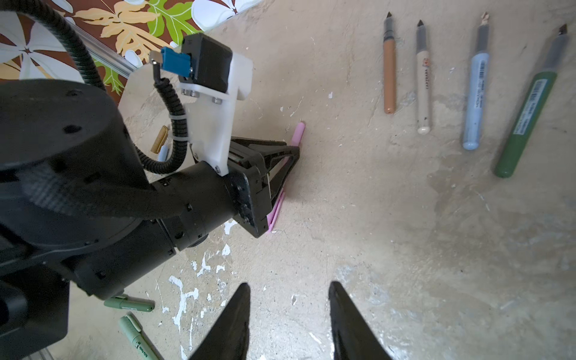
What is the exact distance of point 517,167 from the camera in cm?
15.3

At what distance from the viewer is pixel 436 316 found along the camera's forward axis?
0.15 metres

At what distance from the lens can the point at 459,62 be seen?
0.19 meters

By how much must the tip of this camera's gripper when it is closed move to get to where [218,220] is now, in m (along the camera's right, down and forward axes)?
(-0.056, -0.018, 0.075)

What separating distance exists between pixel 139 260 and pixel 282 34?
34.5 cm

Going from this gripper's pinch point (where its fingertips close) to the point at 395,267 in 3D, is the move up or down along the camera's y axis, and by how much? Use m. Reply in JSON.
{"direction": "down", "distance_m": 0.021}

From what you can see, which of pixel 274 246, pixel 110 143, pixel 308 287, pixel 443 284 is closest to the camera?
pixel 110 143

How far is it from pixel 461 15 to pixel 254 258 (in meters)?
0.33

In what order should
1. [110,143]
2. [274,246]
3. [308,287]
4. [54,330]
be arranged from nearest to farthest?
[110,143]
[54,330]
[308,287]
[274,246]

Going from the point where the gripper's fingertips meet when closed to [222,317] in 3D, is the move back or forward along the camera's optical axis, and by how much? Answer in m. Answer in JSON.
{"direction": "back", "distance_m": 0.020}

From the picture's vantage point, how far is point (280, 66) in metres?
0.31

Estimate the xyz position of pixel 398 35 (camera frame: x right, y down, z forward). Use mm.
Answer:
(126, -152, 229)

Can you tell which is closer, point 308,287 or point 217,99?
point 217,99

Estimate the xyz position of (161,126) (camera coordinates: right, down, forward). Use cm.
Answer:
(-28.3, -11.1, 45.5)

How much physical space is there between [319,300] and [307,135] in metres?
0.17

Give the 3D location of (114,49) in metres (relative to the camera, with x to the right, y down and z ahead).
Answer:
(-0.536, -0.373, 0.626)

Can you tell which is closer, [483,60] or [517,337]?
[517,337]

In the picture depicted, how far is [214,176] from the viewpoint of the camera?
16.5 centimetres

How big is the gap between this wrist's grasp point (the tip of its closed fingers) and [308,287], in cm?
12.7

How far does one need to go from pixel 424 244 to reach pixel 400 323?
2.51 inches

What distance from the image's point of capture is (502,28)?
18.2cm

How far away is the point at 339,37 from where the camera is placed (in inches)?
10.63

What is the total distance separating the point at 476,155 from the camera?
167mm

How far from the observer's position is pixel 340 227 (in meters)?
0.21

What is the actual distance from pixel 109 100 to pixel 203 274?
24.6 centimetres

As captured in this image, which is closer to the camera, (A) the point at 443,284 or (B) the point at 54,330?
(B) the point at 54,330

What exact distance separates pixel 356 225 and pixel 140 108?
2.005 feet
